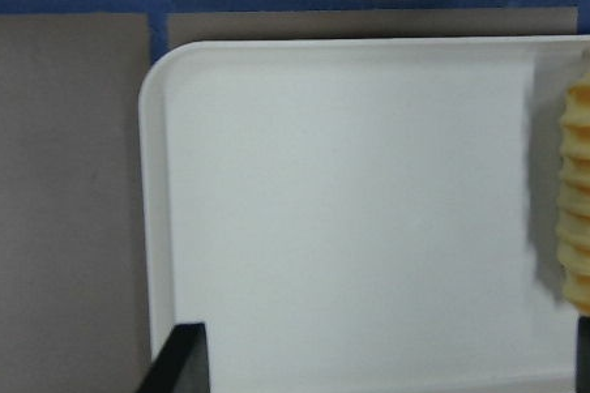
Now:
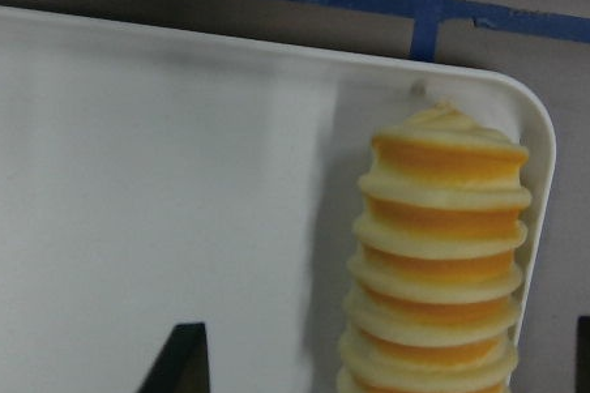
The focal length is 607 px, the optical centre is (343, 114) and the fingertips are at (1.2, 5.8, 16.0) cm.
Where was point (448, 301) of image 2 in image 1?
out of view
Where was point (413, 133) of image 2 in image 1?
out of view
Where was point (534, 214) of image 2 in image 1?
out of view
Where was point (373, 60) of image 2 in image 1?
[556, 38]
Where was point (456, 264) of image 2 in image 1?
out of view
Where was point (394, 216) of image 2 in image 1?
out of view
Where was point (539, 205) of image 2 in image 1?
out of view
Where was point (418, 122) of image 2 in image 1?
out of view
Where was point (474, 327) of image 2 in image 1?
out of view
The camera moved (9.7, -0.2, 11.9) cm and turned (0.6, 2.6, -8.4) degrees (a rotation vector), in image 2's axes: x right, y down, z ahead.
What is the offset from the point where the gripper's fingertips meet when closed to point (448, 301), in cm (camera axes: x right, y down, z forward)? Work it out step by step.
In image 1: out of view, so can't triangulate
Depth ≈ 20.3 cm
Right of the camera = (x − centre x) × depth ÷ focal length = (448 − 343) × 20.3 ÷ 607 = 3.5 cm
Down from the camera = (y − centre y) × depth ÷ focal length = (301 − 114) × 20.3 ÷ 607 = 6.3 cm
From the fingertips = (right, down, depth) − fingertips = (3.5, 6.3, 20.3) − (1.2, 5.8, 16.0) = (2.3, 0.5, 4.3) cm
Would closing now pinch that exact spot? no
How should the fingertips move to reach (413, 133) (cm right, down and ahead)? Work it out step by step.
In image 1: out of view, so can't triangulate
Depth ≈ 20.6 cm
Right of the camera = (x − centre x) × depth ÷ focal length = (413 − 343) × 20.6 ÷ 607 = 2.4 cm
Down from the camera = (y − centre y) × depth ÷ focal length = (133 − 114) × 20.6 ÷ 607 = 0.6 cm
From the fingertips = (right, down, depth) − fingertips = (2.4, 0.6, 20.6) − (1.2, 5.8, 16.0) = (1.2, -5.2, 4.6) cm
Would closing now pinch that exact spot? no
